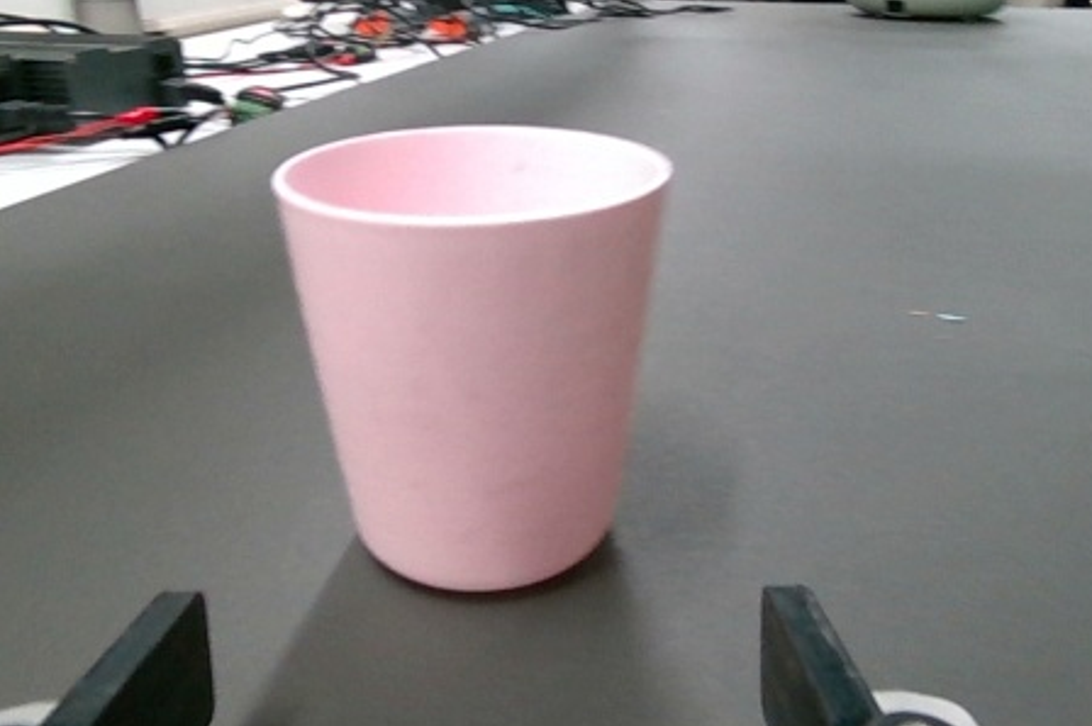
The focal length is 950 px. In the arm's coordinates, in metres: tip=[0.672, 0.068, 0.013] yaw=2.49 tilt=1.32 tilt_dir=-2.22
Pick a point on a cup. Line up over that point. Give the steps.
Cup: pixel (469, 352)
Going straight down, the gripper lands at: (494, 687)
Gap right in the image: about -0.003 m
Gap up in the image: about 0.015 m
Image right, in the arm's axes = (cos(yaw), sin(yaw)) = (cos(2.49), sin(2.49)) = (-0.795, 0.606)
Image up, in the arm's axes = (-sin(yaw), cos(yaw)) = (-0.606, -0.795)
Move = gap right * image right + gap up * image up = -0.003 * (-0.795, 0.606) + 0.015 * (-0.606, -0.795) = (-0.007, -0.014) m
Target = tip + move = (0.672, 0.068) + (-0.007, -0.014) = (0.665, 0.054) m
Length of the move = sqrt((-0.007)^2 + (-0.014)^2) = 0.016 m
Lined up already (within 0.02 m)? 0.016 < 0.02, so yes
